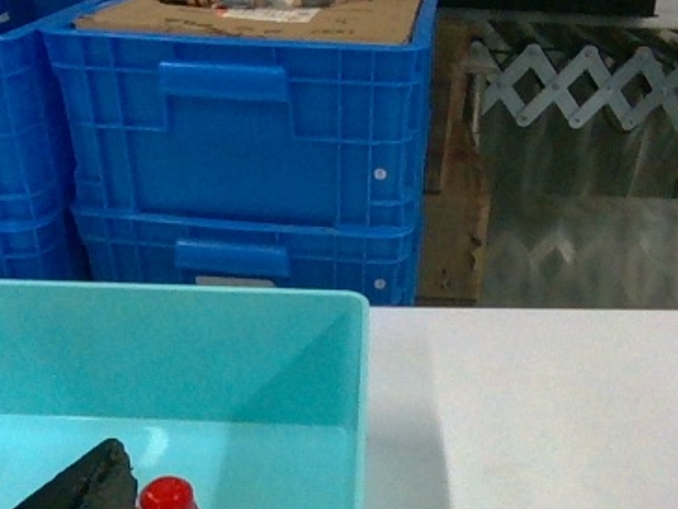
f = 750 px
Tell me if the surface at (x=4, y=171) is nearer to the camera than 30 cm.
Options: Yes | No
No
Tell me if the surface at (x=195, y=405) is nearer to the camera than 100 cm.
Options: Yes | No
Yes
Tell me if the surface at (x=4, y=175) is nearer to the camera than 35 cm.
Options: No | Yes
No
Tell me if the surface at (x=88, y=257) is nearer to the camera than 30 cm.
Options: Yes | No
No
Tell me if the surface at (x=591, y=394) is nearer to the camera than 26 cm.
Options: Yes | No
No
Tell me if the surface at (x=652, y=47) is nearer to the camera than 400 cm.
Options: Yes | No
Yes
